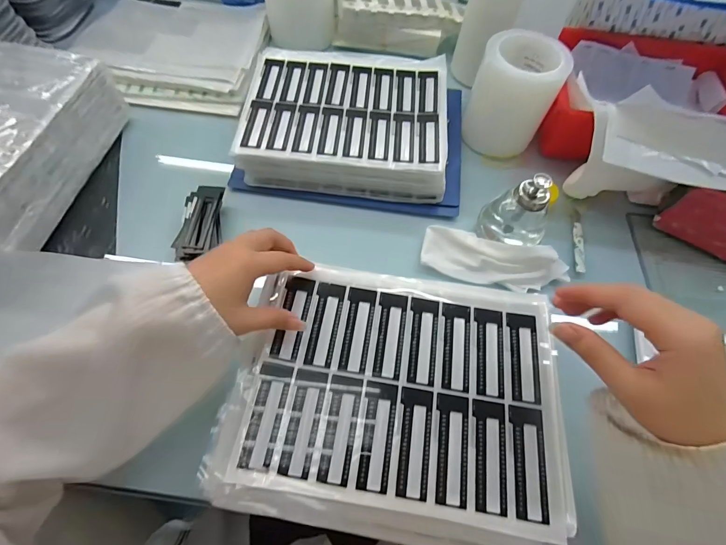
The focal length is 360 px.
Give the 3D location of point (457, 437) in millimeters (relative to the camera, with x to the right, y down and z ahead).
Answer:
(82, 143, 314)

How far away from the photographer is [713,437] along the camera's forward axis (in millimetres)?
210

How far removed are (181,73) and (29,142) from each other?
0.244 metres

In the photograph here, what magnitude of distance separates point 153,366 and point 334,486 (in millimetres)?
168

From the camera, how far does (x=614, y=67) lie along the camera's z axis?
0.570 meters

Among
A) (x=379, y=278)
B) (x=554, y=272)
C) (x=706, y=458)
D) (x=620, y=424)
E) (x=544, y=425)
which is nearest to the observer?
(x=706, y=458)

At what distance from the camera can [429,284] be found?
383 millimetres

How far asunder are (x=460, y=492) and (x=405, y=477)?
0.149 ft

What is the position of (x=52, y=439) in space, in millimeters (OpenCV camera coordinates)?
(-207, 111, 241)

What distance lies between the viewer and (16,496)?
0.831 feet

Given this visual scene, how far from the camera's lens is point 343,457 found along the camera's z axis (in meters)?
0.303

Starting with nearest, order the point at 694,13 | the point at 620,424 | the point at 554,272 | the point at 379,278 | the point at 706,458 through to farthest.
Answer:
the point at 706,458
the point at 620,424
the point at 379,278
the point at 554,272
the point at 694,13

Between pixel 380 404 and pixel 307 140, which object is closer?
pixel 380 404

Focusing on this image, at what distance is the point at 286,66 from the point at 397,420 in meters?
0.497

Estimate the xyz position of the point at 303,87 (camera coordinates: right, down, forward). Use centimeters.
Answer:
(-8.3, -25.9, 50.8)

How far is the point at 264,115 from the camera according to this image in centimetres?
48.1

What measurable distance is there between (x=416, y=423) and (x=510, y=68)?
0.437 m

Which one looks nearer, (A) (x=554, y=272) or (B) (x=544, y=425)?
(B) (x=544, y=425)

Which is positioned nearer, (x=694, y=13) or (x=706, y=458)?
(x=706, y=458)

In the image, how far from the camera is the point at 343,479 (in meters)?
0.295

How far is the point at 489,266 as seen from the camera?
439 mm

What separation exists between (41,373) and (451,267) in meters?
0.390

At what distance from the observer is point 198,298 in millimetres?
264
